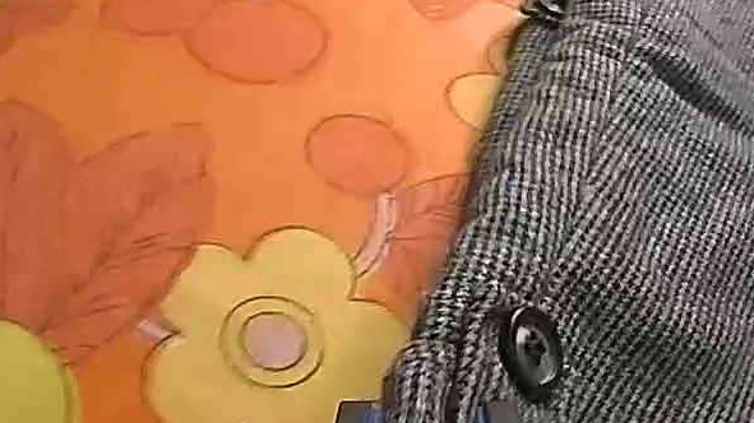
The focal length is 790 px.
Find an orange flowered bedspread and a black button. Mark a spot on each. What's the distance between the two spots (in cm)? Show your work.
Orange flowered bedspread: pixel (0, 231), depth ≈ 19.5 cm
Black button: pixel (532, 352), depth ≈ 14.9 cm
Gap across the image ≈ 14.0 cm
Depth gap = 19.5 - 14.9 = 4.6 cm
Straight-line distance = √(gap across the image² + depth gap²) = √(14.0² + 4.6²) = 14.7 cm
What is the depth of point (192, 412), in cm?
17.5
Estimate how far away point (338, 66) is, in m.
0.264
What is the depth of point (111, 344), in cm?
18.2
